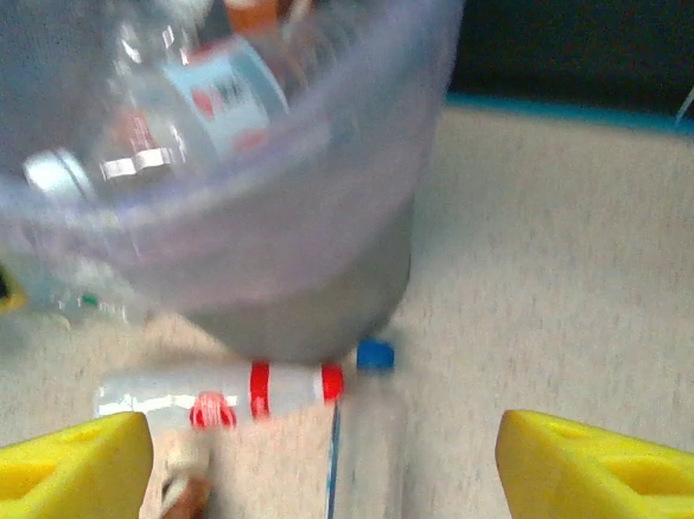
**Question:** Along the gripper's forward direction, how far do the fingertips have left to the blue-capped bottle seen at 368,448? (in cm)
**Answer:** about 20.1cm

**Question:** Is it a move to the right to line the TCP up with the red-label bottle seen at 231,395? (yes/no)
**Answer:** no

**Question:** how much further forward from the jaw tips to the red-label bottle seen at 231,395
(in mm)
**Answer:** about 215mm

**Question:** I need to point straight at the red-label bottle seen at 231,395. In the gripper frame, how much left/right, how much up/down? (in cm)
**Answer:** left: 6.9cm, then down: 18.4cm

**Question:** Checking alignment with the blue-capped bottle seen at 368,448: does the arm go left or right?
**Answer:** right

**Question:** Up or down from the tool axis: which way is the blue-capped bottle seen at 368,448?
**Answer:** down

